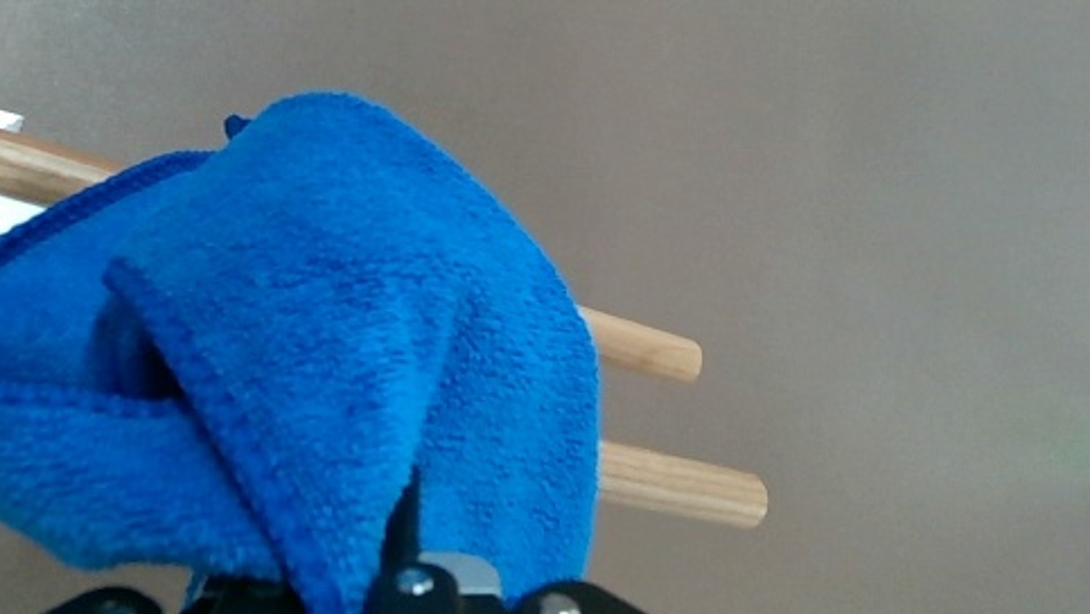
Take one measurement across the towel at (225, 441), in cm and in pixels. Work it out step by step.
Real span: about 9.0 cm
Edges: (42, 546), (546, 258)
Span in the image = sqrt((546 - 42)^2 + (546 - 258)^2) = 580 px
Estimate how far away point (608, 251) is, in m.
0.39
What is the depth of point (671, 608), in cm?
36.0
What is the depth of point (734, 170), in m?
0.43
